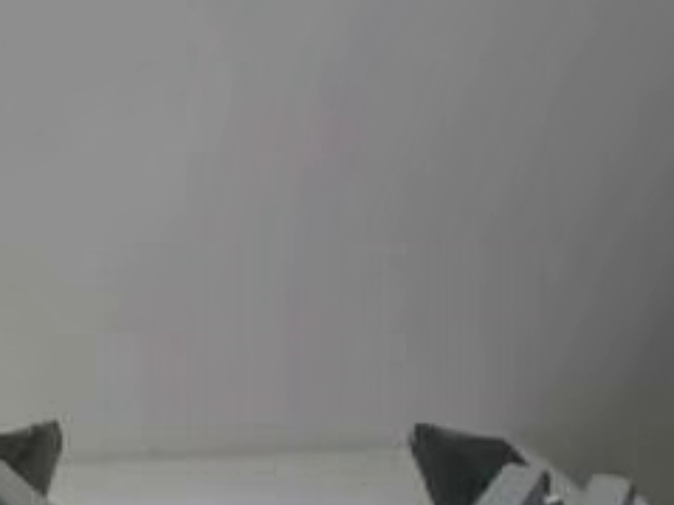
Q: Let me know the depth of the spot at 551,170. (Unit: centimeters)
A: approx. 72.6 centimeters
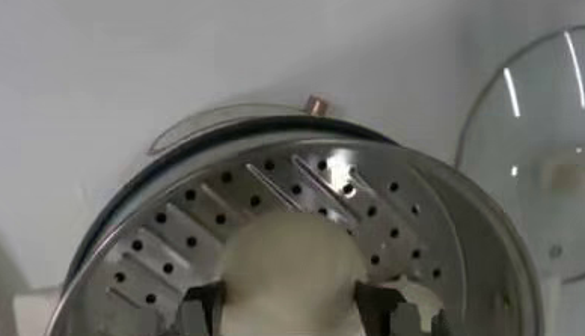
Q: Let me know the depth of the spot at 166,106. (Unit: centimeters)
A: approx. 42.7 centimeters
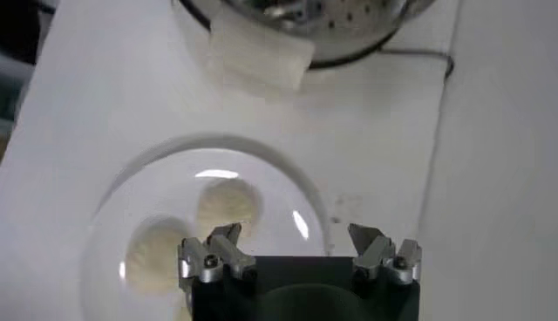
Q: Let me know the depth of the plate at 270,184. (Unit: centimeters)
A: approx. 39.9 centimeters
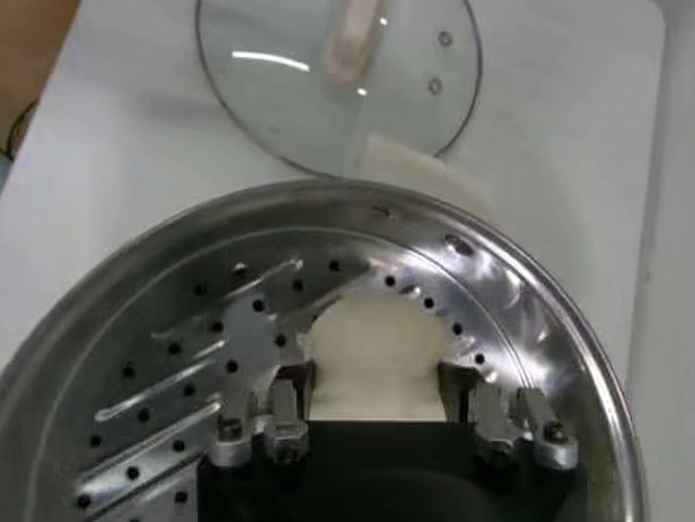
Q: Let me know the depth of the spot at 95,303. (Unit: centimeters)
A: approx. 22.7 centimeters
